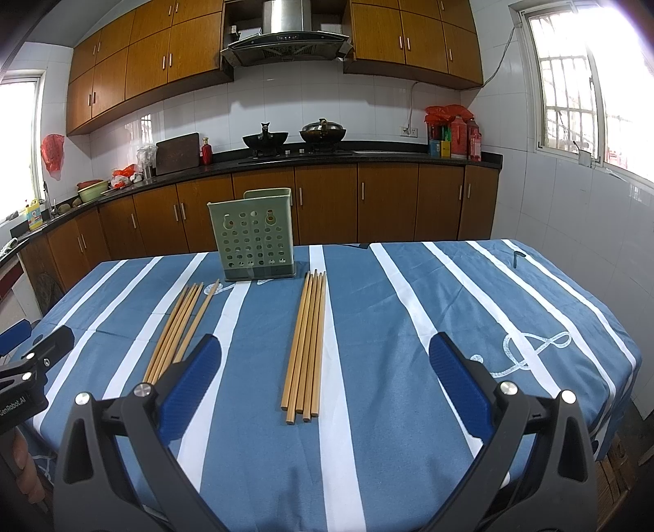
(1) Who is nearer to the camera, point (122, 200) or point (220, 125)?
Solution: Point (122, 200).
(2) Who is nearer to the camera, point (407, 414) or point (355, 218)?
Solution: Point (407, 414).
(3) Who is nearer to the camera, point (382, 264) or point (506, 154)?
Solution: Point (382, 264).
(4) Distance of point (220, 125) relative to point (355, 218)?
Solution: 4.4 feet.
